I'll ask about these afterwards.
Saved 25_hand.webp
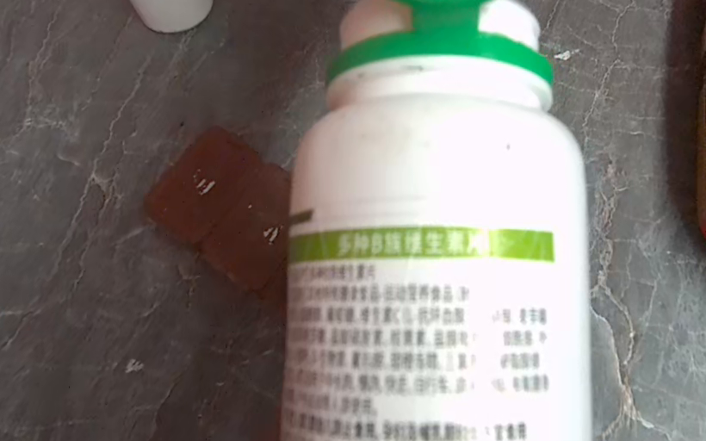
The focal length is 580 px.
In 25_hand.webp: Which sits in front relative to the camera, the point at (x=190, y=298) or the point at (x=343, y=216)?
the point at (x=343, y=216)
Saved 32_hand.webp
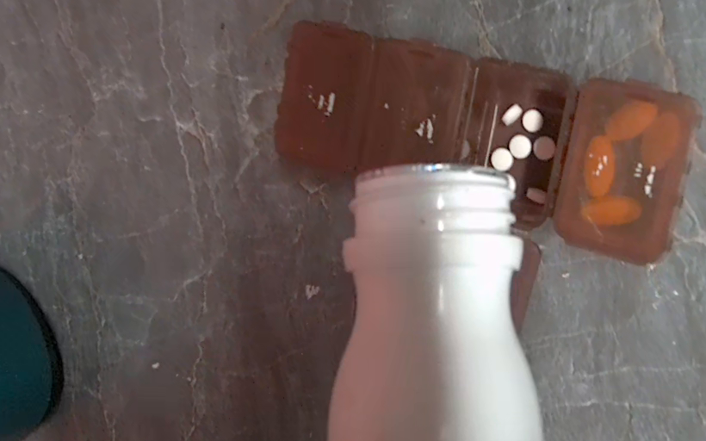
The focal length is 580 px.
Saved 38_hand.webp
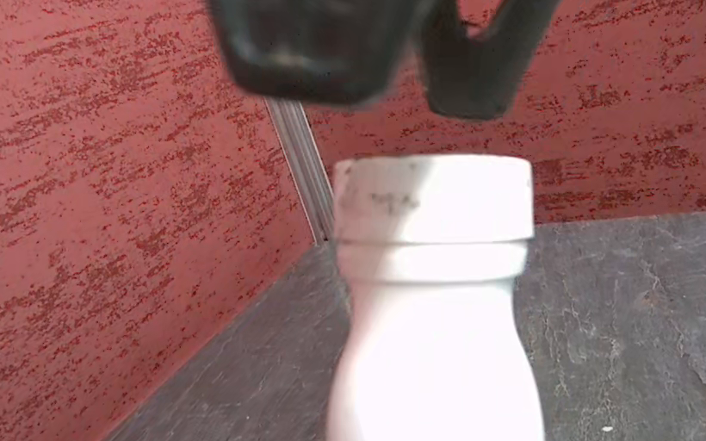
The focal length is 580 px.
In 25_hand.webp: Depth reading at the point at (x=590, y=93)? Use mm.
238 millimeters
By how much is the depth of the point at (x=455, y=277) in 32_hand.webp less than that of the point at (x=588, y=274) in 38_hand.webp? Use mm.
418 millimeters
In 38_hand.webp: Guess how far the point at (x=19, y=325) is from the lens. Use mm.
551 millimeters
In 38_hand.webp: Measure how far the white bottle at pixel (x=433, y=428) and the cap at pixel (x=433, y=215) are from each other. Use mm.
26 millimeters
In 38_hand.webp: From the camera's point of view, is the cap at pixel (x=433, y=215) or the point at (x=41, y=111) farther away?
the point at (x=41, y=111)
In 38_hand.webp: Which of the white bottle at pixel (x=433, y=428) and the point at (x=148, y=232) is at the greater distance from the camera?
the point at (x=148, y=232)
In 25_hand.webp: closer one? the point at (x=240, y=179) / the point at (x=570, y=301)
the point at (x=570, y=301)
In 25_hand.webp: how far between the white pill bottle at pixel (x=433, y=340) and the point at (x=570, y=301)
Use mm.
22 millimeters
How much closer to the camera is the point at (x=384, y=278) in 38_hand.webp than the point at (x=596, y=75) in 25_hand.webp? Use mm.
158 millimeters
